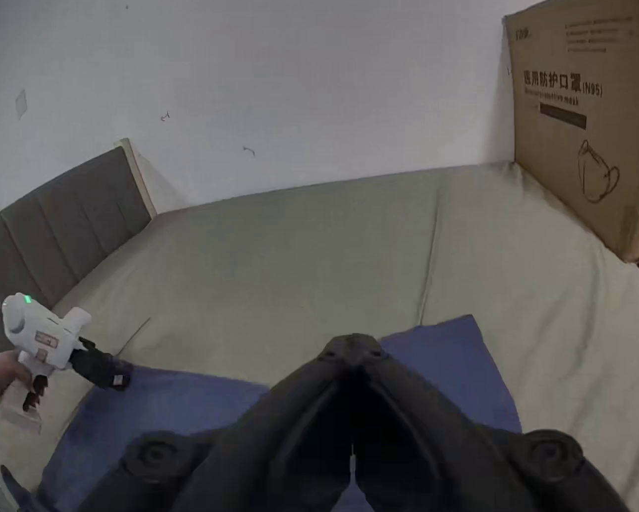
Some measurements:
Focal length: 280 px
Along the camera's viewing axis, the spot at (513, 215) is 50.8 cm out.
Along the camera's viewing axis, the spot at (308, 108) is 83.3 cm out.
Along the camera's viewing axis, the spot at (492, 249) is 44.2 cm out.
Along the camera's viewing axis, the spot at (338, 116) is 82.9 cm out.
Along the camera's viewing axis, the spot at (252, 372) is 36.5 cm out.
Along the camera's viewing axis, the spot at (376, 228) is 60.6 cm out.
